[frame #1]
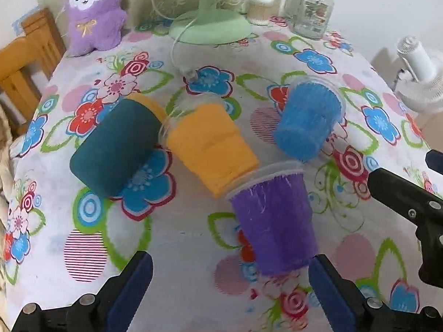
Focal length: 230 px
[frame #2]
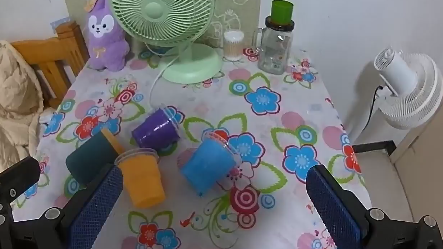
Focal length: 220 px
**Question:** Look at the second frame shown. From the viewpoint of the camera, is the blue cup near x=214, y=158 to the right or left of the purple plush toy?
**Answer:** Right.

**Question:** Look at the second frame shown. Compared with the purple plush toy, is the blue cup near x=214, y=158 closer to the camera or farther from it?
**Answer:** Closer.

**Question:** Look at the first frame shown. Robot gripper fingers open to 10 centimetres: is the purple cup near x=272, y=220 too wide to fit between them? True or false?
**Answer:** False.

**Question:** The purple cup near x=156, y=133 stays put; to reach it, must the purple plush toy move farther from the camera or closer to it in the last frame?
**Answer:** Closer.

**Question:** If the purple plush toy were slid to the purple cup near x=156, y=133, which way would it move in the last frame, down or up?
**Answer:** Down.

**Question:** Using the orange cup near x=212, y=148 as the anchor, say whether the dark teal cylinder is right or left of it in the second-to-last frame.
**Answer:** Left.

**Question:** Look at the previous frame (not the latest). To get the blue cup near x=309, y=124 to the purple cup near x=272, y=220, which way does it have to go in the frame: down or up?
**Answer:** Down.

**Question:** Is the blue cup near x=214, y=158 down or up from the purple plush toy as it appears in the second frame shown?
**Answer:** Down.

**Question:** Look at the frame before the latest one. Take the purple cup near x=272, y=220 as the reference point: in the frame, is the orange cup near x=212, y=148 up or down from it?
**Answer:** Up.

